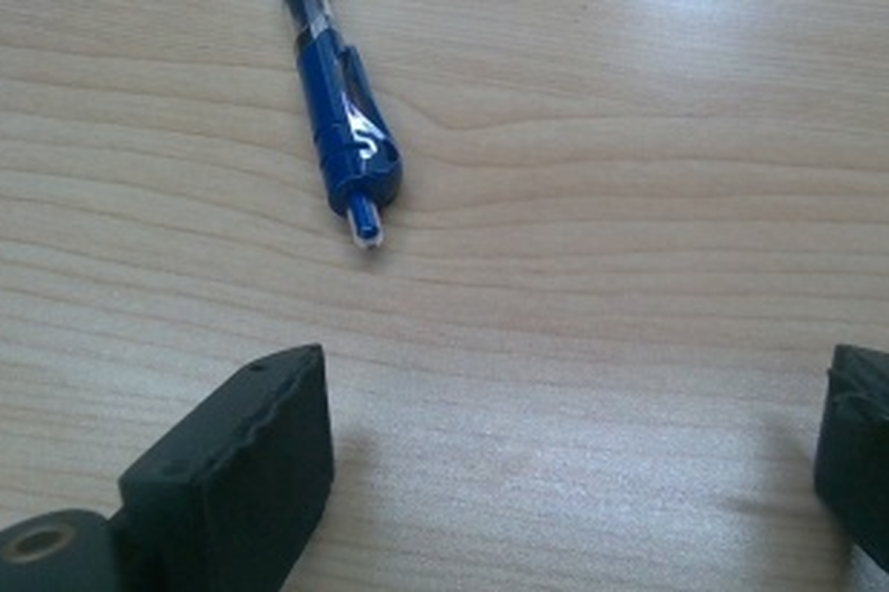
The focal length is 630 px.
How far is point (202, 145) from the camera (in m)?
0.14
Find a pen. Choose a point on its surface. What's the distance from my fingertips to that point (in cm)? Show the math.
Where the fingertips would meet: at (569, 380), depth ~ 11.2 cm
Pen: at (346, 122), depth ~ 13.0 cm
Forward = object depth - fingertip depth = 13.0 - 11.2 = 1.8 cm
Right of the fingertips ~ -4.5 cm
Down from the fingertips ~ -5.3 cm
Distance = sqrt(forward**2 + right**2 + down**2) = sqrt(1.8**2 + (-4.5)**2 + (-5.3)**2) = 7.2 cm
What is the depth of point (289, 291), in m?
0.12
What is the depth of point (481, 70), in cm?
15.0
